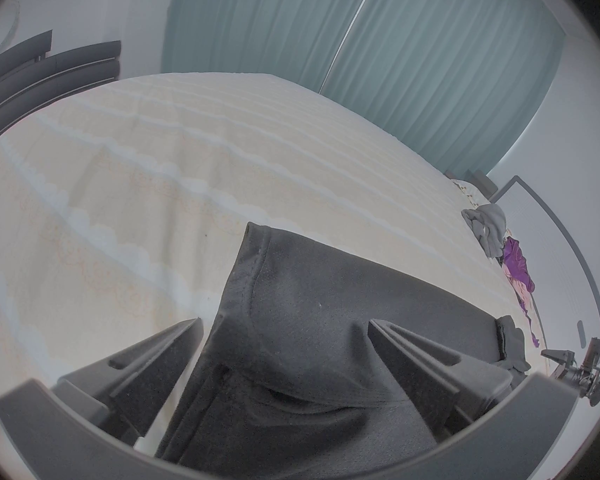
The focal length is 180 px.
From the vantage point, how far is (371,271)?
0.148m

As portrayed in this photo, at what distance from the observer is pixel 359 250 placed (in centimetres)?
16.5

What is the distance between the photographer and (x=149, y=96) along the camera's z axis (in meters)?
0.199

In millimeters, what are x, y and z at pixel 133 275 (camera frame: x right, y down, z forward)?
(-89, 20, 74)

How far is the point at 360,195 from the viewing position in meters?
0.233

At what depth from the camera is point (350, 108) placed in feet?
4.009

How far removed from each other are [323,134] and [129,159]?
333 mm

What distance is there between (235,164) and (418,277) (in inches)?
8.95

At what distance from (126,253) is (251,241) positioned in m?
0.079

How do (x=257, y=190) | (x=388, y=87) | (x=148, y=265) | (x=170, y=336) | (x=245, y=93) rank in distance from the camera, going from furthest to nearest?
1. (x=388, y=87)
2. (x=245, y=93)
3. (x=257, y=190)
4. (x=148, y=265)
5. (x=170, y=336)

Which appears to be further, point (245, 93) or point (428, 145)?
point (428, 145)

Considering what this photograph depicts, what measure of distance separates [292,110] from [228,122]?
0.230 meters

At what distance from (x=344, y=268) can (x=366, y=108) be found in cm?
157.1

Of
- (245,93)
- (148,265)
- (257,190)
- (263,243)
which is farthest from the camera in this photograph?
(245,93)

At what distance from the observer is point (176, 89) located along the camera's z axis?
9.73 inches

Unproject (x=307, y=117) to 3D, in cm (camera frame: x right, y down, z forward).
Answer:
(2.3, -29.4, 38.7)

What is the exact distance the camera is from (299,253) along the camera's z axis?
0.128 meters

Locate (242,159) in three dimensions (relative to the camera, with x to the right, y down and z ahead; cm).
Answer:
(-6.0, -8.4, 17.5)

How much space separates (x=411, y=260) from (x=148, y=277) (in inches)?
9.47

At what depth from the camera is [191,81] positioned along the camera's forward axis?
31.8cm

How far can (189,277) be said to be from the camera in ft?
0.294

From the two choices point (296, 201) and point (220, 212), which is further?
point (296, 201)

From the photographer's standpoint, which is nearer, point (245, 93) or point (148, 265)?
point (148, 265)
